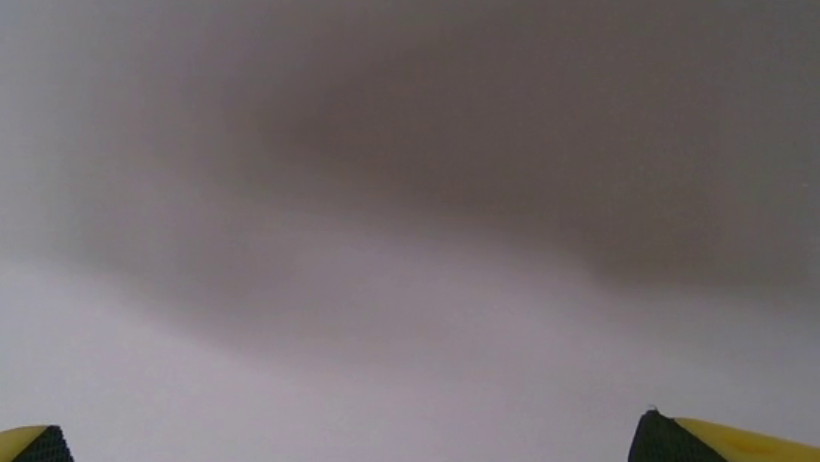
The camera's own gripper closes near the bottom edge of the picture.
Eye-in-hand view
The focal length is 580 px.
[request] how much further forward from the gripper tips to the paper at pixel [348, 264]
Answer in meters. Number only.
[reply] 0.038
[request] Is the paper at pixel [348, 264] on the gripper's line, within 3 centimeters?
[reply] yes
